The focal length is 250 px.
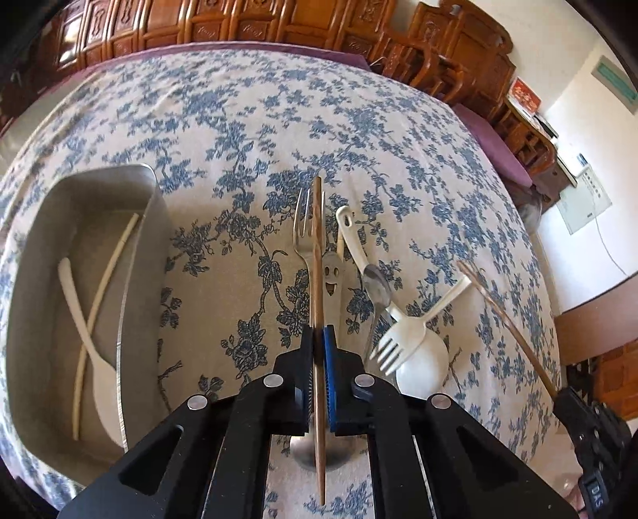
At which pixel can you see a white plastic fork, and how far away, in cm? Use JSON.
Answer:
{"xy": [403, 339], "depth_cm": 16.2}

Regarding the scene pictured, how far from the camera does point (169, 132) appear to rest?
0.693ft

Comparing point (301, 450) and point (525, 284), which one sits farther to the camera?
point (525, 284)

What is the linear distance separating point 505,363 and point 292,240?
26.1 centimetres

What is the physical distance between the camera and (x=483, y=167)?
375 mm

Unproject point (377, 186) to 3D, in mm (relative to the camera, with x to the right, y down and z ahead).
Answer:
(63, -92, 248)

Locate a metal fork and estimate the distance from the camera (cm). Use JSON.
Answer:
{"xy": [304, 232], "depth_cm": 19.9}

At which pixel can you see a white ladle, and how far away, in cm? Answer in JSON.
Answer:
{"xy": [423, 367], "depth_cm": 15.2}

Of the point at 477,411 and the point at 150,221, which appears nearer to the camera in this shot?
the point at 150,221

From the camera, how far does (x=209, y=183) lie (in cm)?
19.6

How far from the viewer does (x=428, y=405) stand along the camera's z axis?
0.215 ft

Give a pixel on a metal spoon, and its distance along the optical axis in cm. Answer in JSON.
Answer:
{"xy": [377, 286], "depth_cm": 19.6}

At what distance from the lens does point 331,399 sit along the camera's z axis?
0.247 feet

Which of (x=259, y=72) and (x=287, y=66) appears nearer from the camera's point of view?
(x=259, y=72)

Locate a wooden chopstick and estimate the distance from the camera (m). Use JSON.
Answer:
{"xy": [317, 248], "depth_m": 0.152}

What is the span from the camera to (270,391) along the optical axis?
7.5 cm

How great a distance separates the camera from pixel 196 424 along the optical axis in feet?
0.184

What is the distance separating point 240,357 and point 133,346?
7.0 centimetres

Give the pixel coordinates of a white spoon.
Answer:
(80, 319)

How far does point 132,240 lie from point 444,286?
11.08 inches

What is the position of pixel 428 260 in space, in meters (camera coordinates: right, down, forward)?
(0.108, -0.011, 0.224)

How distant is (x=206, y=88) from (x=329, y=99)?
0.635 feet

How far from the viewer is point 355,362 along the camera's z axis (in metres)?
0.093
